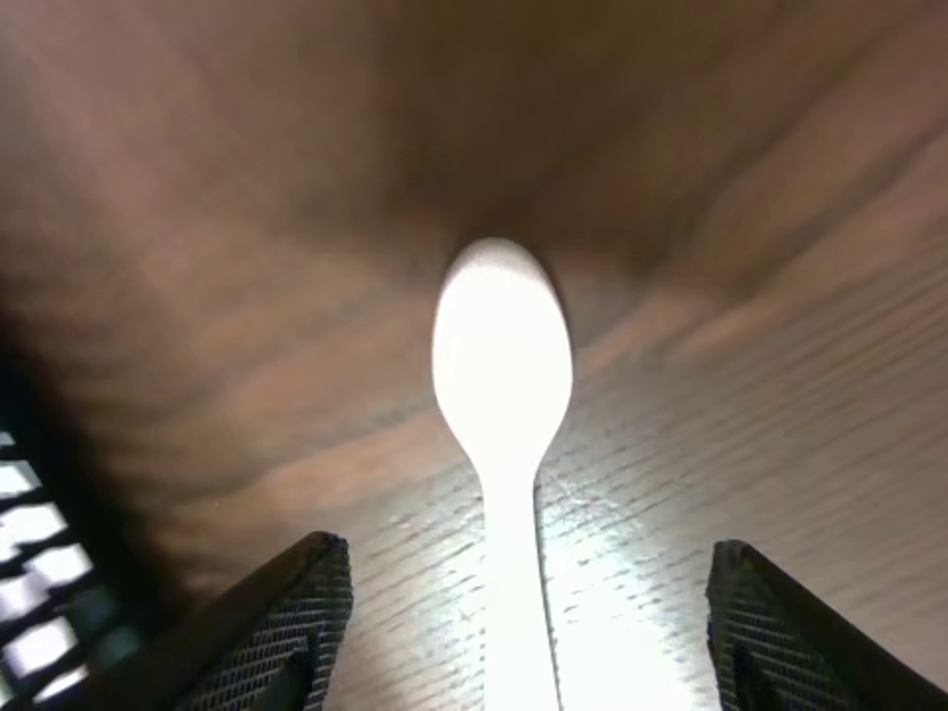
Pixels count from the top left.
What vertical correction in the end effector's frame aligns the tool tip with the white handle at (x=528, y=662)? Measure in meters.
0.078 meters down
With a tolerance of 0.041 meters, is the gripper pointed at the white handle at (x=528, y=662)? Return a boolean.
false
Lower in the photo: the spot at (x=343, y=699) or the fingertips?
the spot at (x=343, y=699)
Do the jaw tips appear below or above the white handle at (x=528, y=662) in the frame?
above
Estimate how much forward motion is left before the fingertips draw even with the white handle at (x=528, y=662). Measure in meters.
roughly 0.052 meters
